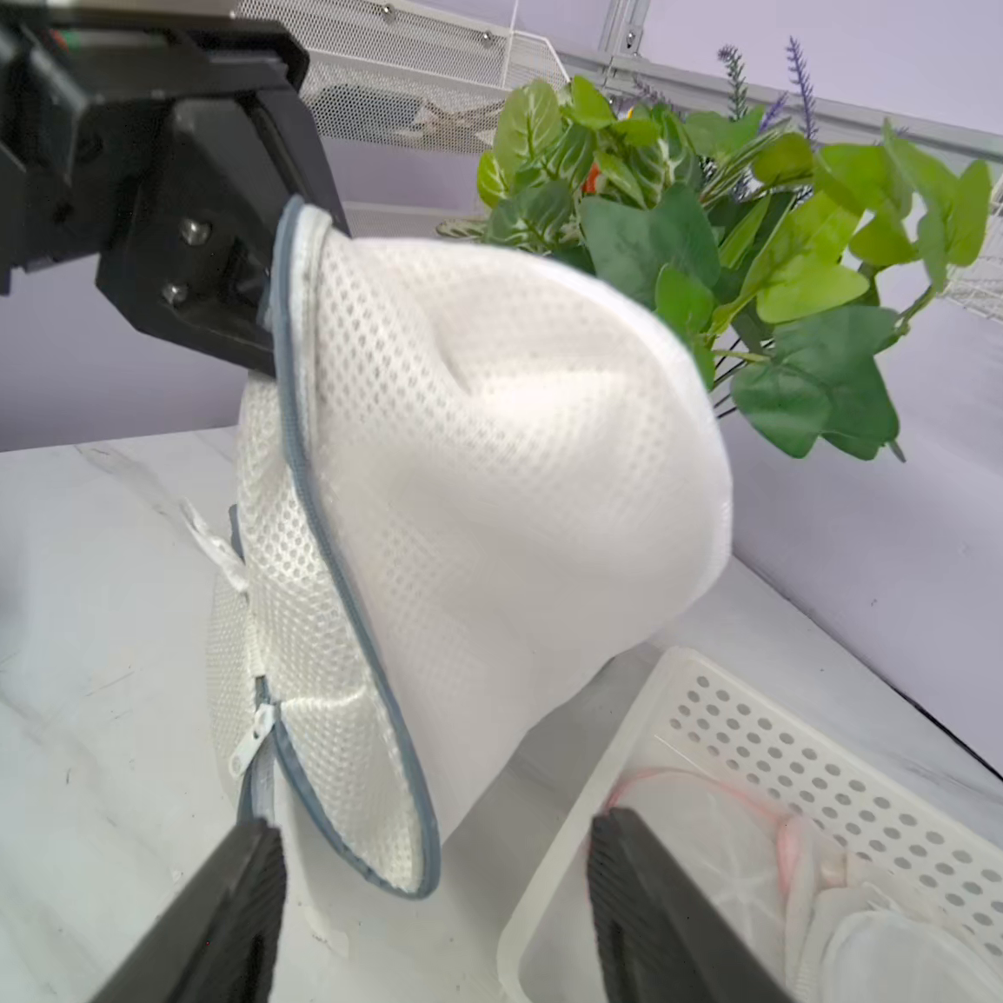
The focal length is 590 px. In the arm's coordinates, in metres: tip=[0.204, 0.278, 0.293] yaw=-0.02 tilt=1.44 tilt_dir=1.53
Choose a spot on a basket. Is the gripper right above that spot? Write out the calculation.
Basket: at (691, 713)
Where the gripper would land: below the picture
Error right in the picture ≈ 0.233 m
Error up in the picture ≈ 0.233 m
Picture right, in the arm's axes = (cos(yaw), sin(yaw)) = (cos(-0.02), sin(-0.02)) = (1.000, -0.020)
Picture up, in the arm's axes = (-sin(yaw), cos(yaw)) = (0.020, 1.000)
Move = error right × picture right + error up × picture up = 0.233 × (1.000, -0.020) + 0.233 × (0.020, 1.000) = (0.238, 0.228) m
New position = tip + move = (0.204, 0.278) + (0.238, 0.228) = (0.442, 0.506) m
Length of the move = √(0.238² + 0.228²) = 0.330 m
Lined up (within 0.02 m)? 0.330 ≥ 0.02, so no
